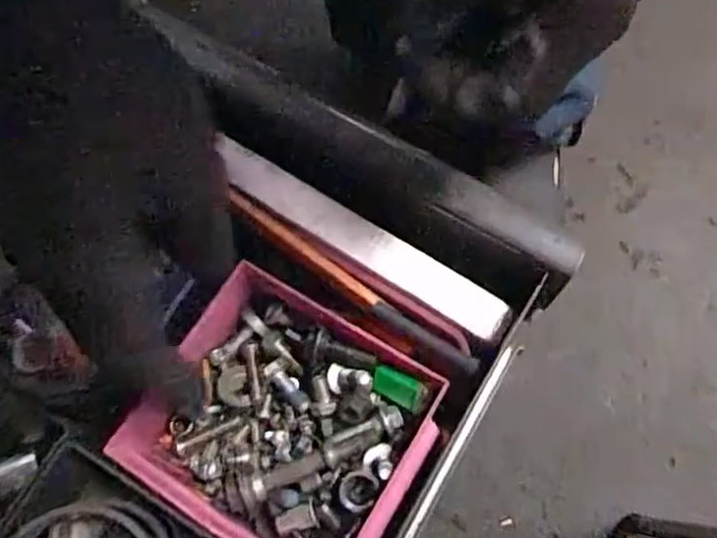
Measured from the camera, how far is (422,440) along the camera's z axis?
0.970ft

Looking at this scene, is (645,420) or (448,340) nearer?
(448,340)

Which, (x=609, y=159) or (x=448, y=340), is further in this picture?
(x=609, y=159)

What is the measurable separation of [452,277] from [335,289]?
5.9cm

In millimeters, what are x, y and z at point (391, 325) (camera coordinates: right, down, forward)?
(17, 28, 324)

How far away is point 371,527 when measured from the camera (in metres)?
0.285

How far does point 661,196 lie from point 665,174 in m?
0.031

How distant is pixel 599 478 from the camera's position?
700 mm

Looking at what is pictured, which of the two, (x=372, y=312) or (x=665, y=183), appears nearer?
(x=372, y=312)

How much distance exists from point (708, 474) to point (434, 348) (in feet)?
1.761

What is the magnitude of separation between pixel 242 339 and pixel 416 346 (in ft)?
0.308

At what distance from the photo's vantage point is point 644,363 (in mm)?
736

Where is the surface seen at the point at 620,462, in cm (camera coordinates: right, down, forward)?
(28.6, 21.2, 70.1)

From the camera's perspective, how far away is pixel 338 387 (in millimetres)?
326

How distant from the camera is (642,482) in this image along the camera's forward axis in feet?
2.262

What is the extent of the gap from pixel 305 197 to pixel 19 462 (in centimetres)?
18.5

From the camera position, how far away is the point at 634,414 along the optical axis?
718mm

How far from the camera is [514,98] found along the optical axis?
22.6cm

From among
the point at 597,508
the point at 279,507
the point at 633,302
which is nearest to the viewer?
the point at 279,507

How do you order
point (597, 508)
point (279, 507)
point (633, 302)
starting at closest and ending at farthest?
point (279, 507) < point (597, 508) < point (633, 302)

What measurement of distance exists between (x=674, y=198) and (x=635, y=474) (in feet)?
1.116

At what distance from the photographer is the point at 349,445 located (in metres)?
0.305

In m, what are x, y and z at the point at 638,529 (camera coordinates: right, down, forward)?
(0.291, 0.270, 0.665)
